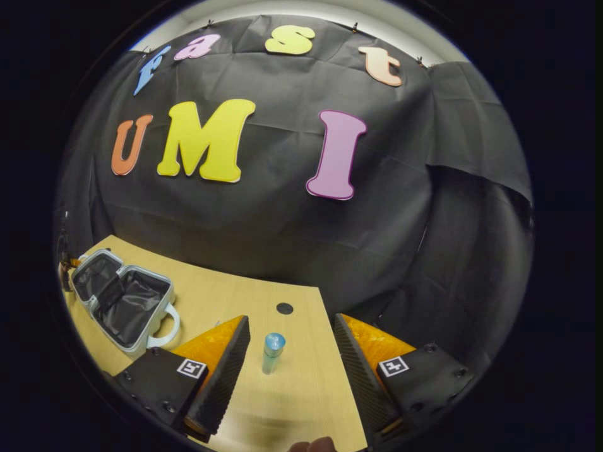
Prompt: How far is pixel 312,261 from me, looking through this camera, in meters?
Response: I'd say 0.761 meters.

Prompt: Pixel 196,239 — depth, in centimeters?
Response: 69.1 centimeters or so.

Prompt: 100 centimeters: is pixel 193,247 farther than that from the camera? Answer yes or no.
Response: no

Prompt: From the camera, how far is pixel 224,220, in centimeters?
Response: About 68.2 centimeters from the camera.

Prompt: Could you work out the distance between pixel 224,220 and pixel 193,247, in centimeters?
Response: Around 17.7 centimeters, point to point.

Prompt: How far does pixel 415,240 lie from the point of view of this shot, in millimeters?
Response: Depth: 789 millimeters.

